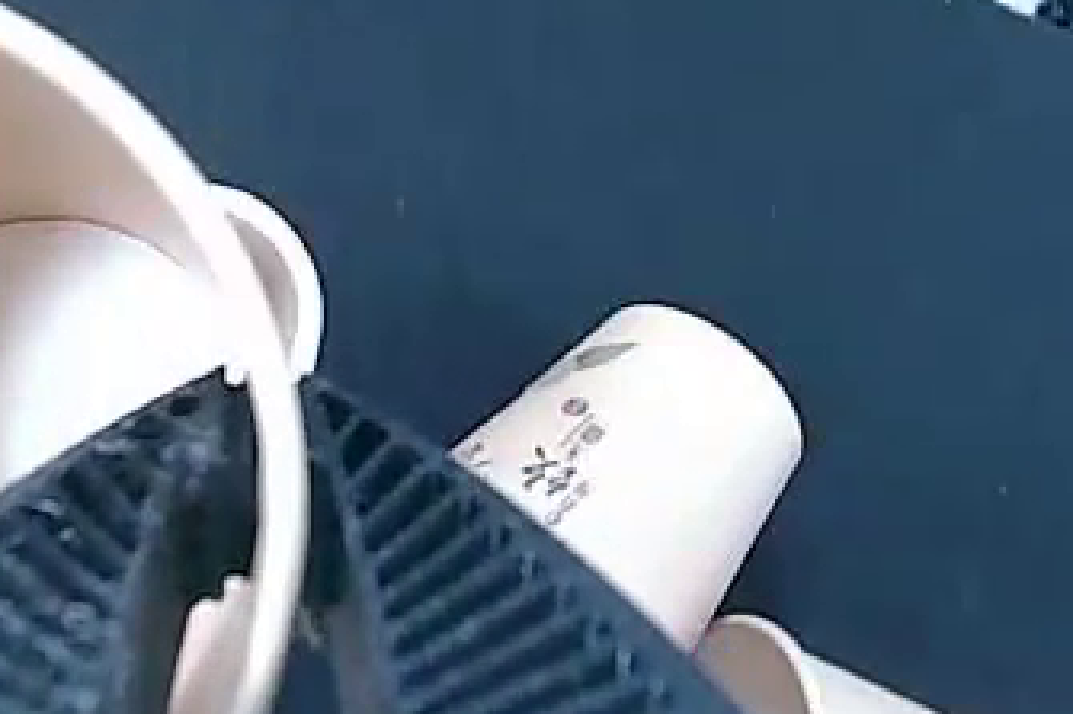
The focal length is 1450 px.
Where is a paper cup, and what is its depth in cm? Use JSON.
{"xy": [645, 449], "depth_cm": 28.4}
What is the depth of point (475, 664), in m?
0.10
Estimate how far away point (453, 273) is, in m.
0.37
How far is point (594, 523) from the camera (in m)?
0.27
